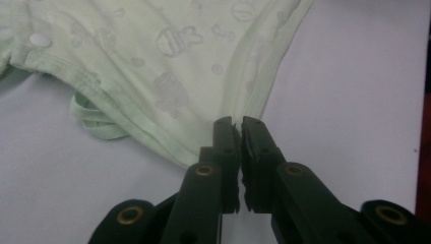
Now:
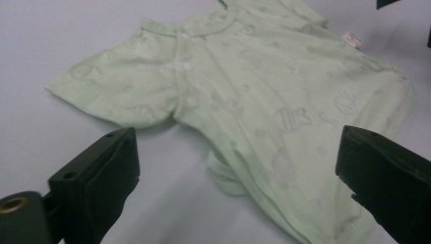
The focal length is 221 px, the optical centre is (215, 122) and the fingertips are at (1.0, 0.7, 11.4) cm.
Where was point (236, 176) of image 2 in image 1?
[108, 118]
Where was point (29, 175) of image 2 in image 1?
out of view
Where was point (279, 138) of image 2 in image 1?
[163, 64]
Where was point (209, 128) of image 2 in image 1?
[66, 69]
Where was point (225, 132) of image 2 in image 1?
[90, 70]
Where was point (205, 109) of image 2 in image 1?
[62, 46]
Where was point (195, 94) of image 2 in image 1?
[44, 29]
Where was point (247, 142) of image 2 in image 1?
[119, 76]
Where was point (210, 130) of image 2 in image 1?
[68, 71]
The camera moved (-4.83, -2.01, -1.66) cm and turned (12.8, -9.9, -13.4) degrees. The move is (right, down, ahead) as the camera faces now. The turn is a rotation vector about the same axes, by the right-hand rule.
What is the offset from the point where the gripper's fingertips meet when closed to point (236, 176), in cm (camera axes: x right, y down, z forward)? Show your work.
Same point in image 1: (108, 118)
Lens distortion: small
Corrected for the turn = (108, 118) rotated by (-12.8, 9.9, 13.4) degrees = (149, 147)
Parallax in x = 149 - 236 = -87 px
Pixels from centre = 149 - 215 = -66 px
Depth = (focal length · move right - pixels from centre · move ahead) / parallax = (221 · (-4.83) - (-66) · (-1.66)) / (-87) = (-1067.43 - 109.56) / (-87) = -1176.99 / (-87) = 13.5 cm
Right of the camera = (x - centre x) · depth / focal length = (236 - 215) · 13.5 / 221 = 1.3 cm
Down from the camera = (y - centre y) · depth / focal length = (176 - 122) · 13.5 / 221 = 3.3 cm
Offset = (right, down, depth) - fingertips = (1.3, 3.3, 13.5) - (1.0, 0.7, 11.4) = (0.3, 2.6, 2.1) cm
Would closing now pinch that exact spot? no
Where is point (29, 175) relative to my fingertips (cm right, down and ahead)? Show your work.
Same point in image 1: out of view, so can't triangulate
Estimated depth ≈ 13.0 cm
Right of the camera = (x - centre x) · depth / focal length = (29 - 215) · 13.0 / 221 = -10.9 cm
Down from the camera = (y - centre y) · depth / focal length = (175 - 122) · 13.0 / 221 = 3.1 cm
Offset = (right, down, depth) - fingertips = (-10.9, 3.1, 13.0) - (1.0, 0.7, 11.4) = (-11.9, 2.4, 1.6) cm
Would closing now pinch that exact spot? no
